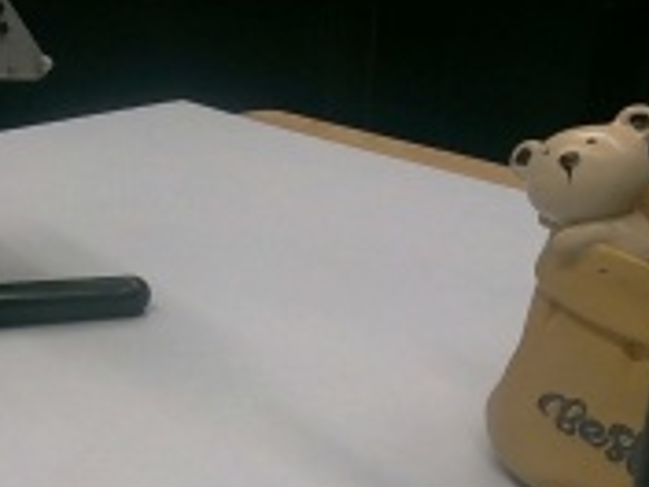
Pick the nearer of the spot at pixel [448, 422] and the spot at pixel [477, 241]. Tell me briefly.
I'd say the spot at pixel [448, 422].
From this vantage point, how far off is the spot at pixel [127, 374]? (Unit: meters) Tell me briefly.
The spot at pixel [127, 374] sits about 0.286m away.
Quick one: depth of the spot at pixel [374, 274]? (Unit: meters) Tell me briefly.
0.382m or so.
What distance is there between the spot at pixel [473, 38] and the spot at pixel [374, 274]? (Unit: meters) Tell me briefly.
Around 1.297m, point to point.
Check whether the distance from the camera to the spot at pixel [189, 426] is below 0.6m.
Yep.
What is the distance between the camera and the spot at pixel [510, 23]? (Unit: meters) Tell me briefly.
That's 1.570m.
Compute the depth of the spot at pixel [473, 38] in camera coordinates. (Unit: meters) Tell me briefly.
Looks like 1.594m.
I need the actual distance from the spot at pixel [510, 23] to the spot at pixel [477, 241], not the on-screen one. (Unit: meters) Tell me briefly.
Around 1.235m.
